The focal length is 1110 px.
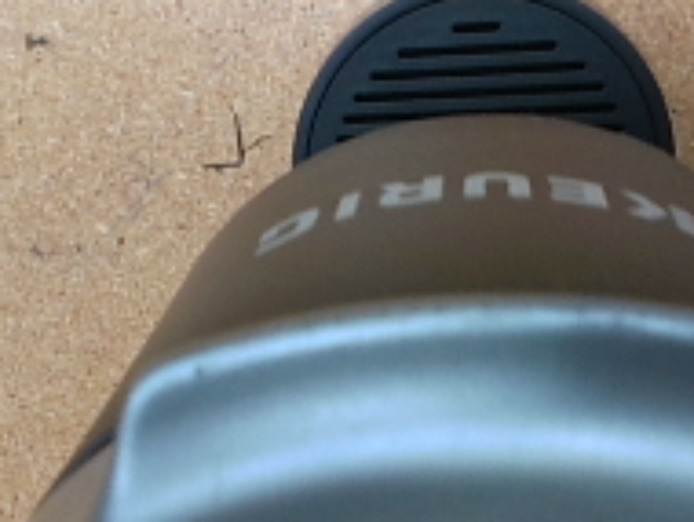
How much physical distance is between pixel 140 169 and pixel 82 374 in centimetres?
8.6

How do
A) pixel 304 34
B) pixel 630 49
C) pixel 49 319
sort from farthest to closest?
pixel 49 319
pixel 304 34
pixel 630 49

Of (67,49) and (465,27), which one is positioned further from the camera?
(67,49)

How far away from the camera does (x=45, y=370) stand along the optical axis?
426 millimetres

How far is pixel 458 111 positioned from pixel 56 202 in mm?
151

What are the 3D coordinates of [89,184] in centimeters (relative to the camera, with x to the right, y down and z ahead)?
(-9.1, -2.7, 39.8)

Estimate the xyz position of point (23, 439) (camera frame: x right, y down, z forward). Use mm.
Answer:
(-126, 70, 438)

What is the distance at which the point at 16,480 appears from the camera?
445 millimetres

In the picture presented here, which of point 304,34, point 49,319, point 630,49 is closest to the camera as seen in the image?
point 630,49

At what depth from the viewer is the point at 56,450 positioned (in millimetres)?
438

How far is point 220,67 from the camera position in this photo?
1.243 ft

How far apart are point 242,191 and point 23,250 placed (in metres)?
0.085

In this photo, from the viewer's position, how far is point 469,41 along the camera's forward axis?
0.337m

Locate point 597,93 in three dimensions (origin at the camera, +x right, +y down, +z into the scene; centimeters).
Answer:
(7.5, -5.1, 33.9)

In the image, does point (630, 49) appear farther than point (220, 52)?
No

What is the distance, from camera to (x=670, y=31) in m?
0.360

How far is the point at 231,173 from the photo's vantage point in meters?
0.391

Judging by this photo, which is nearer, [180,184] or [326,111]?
[326,111]

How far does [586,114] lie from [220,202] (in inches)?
5.17

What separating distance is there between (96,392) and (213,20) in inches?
5.89

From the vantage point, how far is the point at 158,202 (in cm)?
39.8

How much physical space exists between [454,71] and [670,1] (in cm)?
7.4

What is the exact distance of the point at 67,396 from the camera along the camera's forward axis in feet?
1.408
